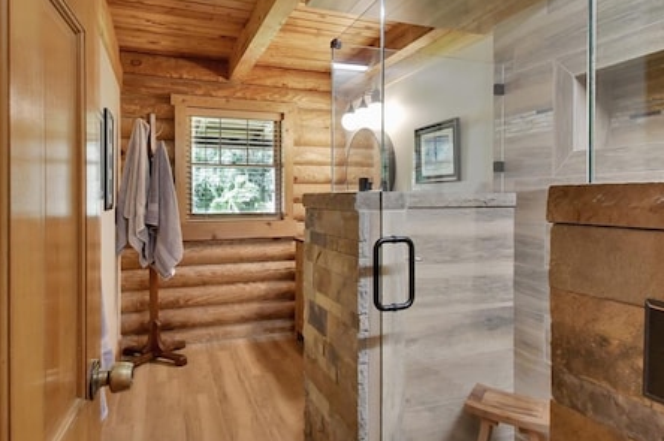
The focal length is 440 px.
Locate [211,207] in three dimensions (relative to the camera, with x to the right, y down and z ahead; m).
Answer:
(-1.18, -0.13, 4.39)

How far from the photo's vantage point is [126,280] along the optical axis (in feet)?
13.7

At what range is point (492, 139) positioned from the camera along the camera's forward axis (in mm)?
2551

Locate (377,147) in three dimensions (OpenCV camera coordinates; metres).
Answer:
(0.30, -0.47, 2.84)

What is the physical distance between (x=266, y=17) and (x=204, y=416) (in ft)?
8.62

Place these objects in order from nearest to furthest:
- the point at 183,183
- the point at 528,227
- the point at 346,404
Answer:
the point at 346,404
the point at 528,227
the point at 183,183

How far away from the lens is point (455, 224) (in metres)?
2.28

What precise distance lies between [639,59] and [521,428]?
1.69 metres

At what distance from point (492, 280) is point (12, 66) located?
233 cm

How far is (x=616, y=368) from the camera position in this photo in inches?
23.6

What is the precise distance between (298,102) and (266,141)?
0.52 metres

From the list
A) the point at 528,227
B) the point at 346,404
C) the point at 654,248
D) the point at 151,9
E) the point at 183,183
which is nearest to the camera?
the point at 654,248

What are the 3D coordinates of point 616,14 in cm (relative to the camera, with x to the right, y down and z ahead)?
(110, -79, 169)

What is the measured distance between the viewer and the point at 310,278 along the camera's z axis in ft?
6.85

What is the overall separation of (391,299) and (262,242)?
304cm

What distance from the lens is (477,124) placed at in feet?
8.59

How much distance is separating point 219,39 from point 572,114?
294cm

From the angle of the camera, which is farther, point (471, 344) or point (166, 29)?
point (166, 29)

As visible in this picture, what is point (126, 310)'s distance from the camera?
4.17m

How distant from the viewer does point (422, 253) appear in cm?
218

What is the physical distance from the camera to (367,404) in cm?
160

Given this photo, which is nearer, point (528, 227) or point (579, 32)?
point (579, 32)
